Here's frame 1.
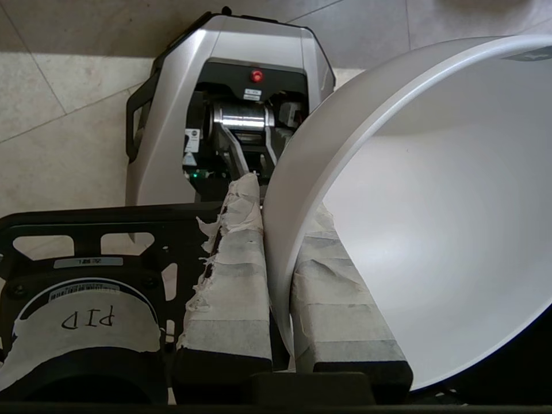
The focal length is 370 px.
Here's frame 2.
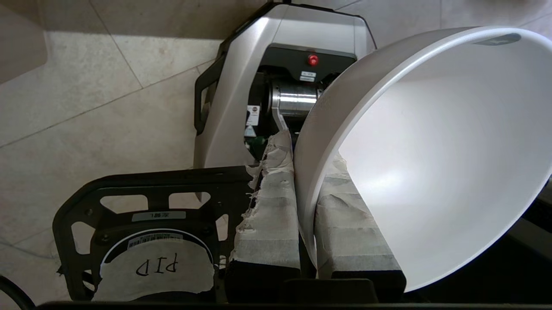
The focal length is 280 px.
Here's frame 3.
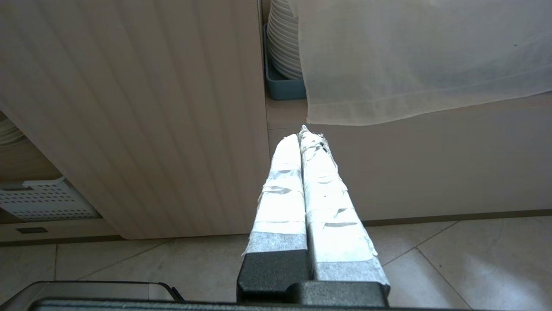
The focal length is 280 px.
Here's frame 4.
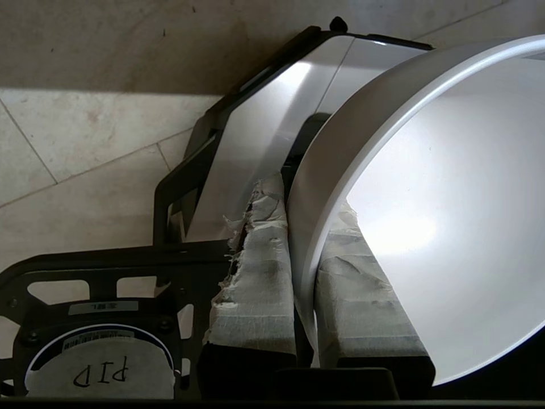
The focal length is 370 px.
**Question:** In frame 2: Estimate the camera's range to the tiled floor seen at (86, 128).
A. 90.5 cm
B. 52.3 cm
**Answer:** A

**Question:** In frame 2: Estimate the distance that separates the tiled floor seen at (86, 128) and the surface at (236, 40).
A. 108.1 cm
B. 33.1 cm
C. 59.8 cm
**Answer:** C

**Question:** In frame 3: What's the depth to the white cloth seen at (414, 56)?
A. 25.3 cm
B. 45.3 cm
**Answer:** B

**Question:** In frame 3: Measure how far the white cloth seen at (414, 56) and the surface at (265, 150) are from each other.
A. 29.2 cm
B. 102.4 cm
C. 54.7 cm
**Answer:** A

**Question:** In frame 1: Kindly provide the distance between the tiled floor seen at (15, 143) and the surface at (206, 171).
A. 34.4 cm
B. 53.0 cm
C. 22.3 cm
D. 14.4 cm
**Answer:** B

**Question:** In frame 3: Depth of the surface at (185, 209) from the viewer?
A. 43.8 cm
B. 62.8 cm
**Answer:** B

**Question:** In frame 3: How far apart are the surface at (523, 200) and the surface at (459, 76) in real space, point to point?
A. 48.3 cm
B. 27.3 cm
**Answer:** A

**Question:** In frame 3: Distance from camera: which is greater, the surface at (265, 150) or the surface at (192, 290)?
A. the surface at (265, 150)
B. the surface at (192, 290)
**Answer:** B

